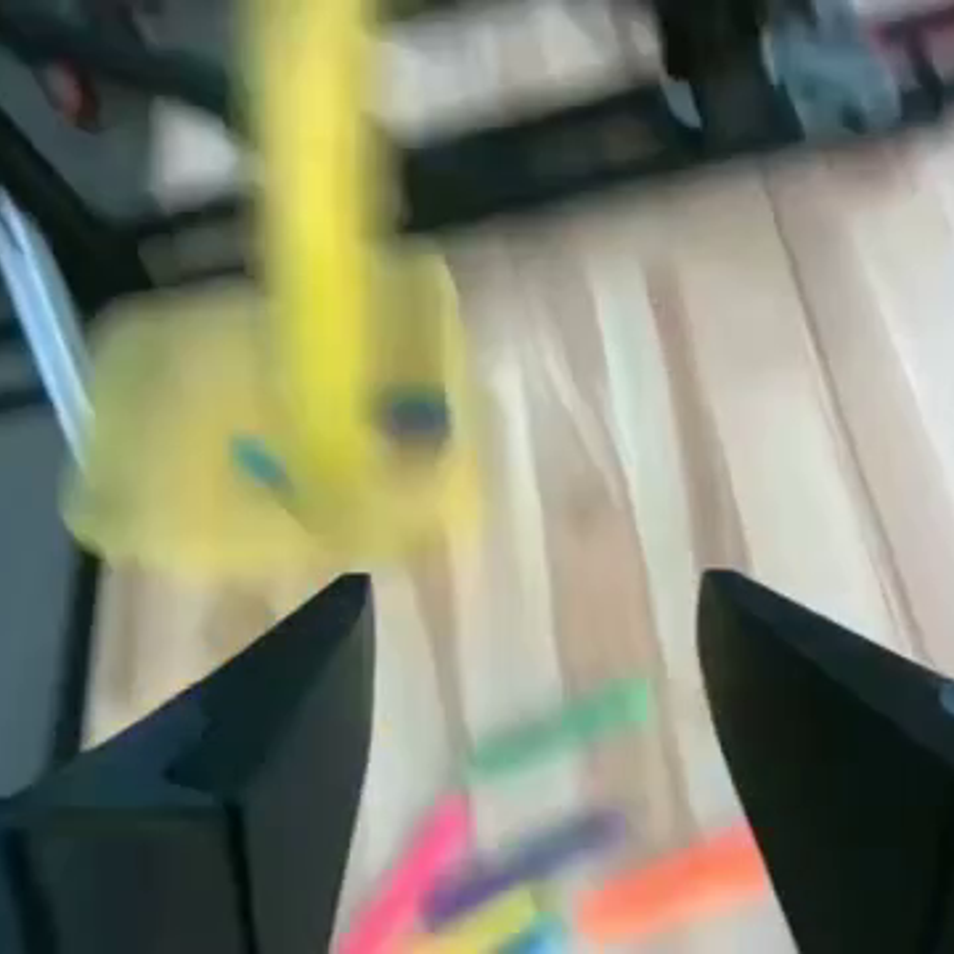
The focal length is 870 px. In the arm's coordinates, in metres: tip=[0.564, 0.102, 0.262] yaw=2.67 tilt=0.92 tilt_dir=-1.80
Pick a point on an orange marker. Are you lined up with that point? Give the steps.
Orange marker: at (703, 878)
Going straight down, the gripper lands at: (709, 848)
Gap right in the image ≈ -0.003 m
Gap up in the image ≈ -0.009 m
Image right, in the arm's axes = (cos(yaw), sin(yaw)) = (cos(2.67), sin(2.67)) = (-0.891, 0.454)
Image up, in the arm's axes = (-sin(yaw), cos(yaw)) = (-0.454, -0.891)
Move = gap right * image right + gap up * image up = -0.003 * (-0.891, 0.454) + (-0.009) * (-0.454, -0.891) = (0.007, 0.007) m
New position = tip + move = (0.564, 0.102) + (0.007, 0.007) = (0.571, 0.109) m
Length of the move = sqrt(0.007^2 + 0.007^2) = 0.010 m
Lined up (within 0.02 m)? 0.010 < 0.02, so yes
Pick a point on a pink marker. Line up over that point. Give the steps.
Pink marker: at (438, 846)
Going straight down, the gripper lands at: (709, 848)
Gap right in the image ≈ -0.106 m
Gap up in the image ≈ 0.004 m
Image right, in the arm's axes = (cos(yaw), sin(yaw)) = (cos(2.67), sin(2.67)) = (-0.891, 0.454)
Image up, in the arm's axes = (-sin(yaw), cos(yaw)) = (-0.454, -0.891)
Move = gap right * image right + gap up * image up = -0.106 * (-0.891, 0.454) + 0.004 * (-0.454, -0.891) = (0.093, -0.052) m
New position = tip + move = (0.564, 0.102) + (0.093, -0.052) = (0.657, 0.050) m
Length of the move = sqrt(0.093^2 + (-0.052)^2) = 0.107 m
Already lined up (within 0.02 m)? 0.107 >= 0.02, so no
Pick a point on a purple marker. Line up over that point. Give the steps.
Purple marker: at (579, 836)
Going straight down, the gripper lands at: (709, 848)
Gap right in the image ≈ -0.049 m
Gap up in the image ≈ 0.006 m
Image right, in the arm's axes = (cos(yaw), sin(yaw)) = (cos(2.67), sin(2.67)) = (-0.891, 0.454)
Image up, in the arm's axes = (-sin(yaw), cos(yaw)) = (-0.454, -0.891)
Move = gap right * image right + gap up * image up = -0.049 * (-0.891, 0.454) + 0.006 * (-0.454, -0.891) = (0.041, -0.028) m
New position = tip + move = (0.564, 0.102) + (0.041, -0.028) = (0.605, 0.074) m
Length of the move = sqrt(0.041^2 + (-0.028)^2) = 0.050 m
Already lined up (within 0.02 m)? 0.050 >= 0.02, so no
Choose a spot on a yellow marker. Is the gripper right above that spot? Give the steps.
Yellow marker: at (515, 902)
Going straight down, the gripper lands at: (709, 848)
Gap right in the image ≈ -0.075 m
Gap up in the image ≈ -0.017 m
Image right, in the arm's axes = (cos(yaw), sin(yaw)) = (cos(2.67), sin(2.67)) = (-0.891, 0.454)
Image up, in the arm's axes = (-sin(yaw), cos(yaw)) = (-0.454, -0.891)
Move = gap right * image right + gap up * image up = -0.075 * (-0.891, 0.454) + (-0.017) * (-0.454, -0.891) = (0.075, -0.019) m
New position = tip + move = (0.564, 0.102) + (0.075, -0.019) = (0.639, 0.083) m
Length of the move = sqrt(0.075^2 + (-0.019)^2) = 0.077 m
Lined up (within 0.02 m)? 0.077 >= 0.02, so no
